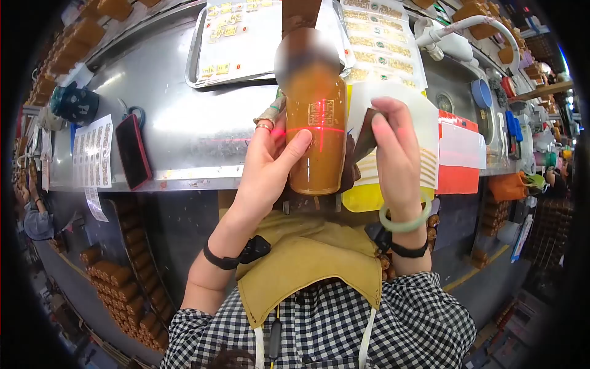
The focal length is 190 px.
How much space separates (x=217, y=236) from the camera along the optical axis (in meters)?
0.233

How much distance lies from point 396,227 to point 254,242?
0.723 ft

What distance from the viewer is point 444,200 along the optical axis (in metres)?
1.027

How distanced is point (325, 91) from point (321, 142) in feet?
0.228

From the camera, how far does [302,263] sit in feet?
0.661

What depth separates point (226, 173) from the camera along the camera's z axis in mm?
341

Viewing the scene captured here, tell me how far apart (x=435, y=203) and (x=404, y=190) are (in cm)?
90.8

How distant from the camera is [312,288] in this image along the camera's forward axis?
0.227 metres

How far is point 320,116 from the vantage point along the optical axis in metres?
0.214

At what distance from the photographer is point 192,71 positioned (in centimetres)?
30.5

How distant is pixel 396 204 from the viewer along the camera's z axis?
190 millimetres

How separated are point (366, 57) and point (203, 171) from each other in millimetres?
423

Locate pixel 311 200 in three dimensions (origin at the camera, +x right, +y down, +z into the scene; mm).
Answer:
(18, 39, 343)

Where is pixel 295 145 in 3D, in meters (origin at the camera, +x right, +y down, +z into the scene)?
(-0.007, -0.037, 0.213)

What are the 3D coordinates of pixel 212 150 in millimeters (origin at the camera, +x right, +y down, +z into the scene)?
(-170, -55, 335)

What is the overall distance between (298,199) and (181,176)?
0.240 meters

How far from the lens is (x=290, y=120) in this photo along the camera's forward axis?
240 millimetres

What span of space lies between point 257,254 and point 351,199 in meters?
0.198
